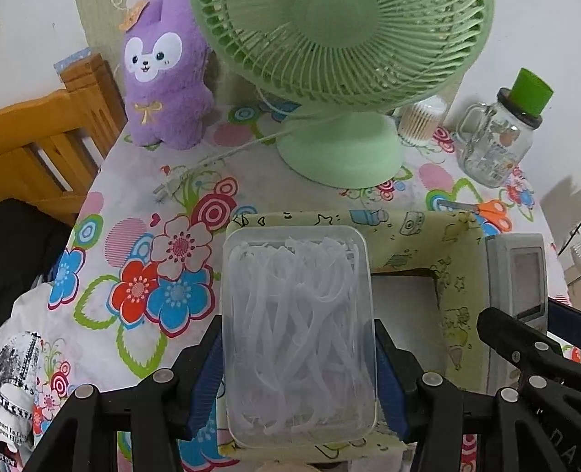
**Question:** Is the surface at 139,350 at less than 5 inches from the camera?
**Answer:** No

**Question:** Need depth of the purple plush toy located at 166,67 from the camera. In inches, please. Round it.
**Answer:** 11 inches

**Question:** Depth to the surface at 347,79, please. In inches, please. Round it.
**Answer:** 7 inches

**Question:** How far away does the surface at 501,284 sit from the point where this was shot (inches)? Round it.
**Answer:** 6 inches

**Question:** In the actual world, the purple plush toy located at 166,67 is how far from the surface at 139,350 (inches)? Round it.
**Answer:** 12 inches

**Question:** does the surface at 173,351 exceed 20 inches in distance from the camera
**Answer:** No

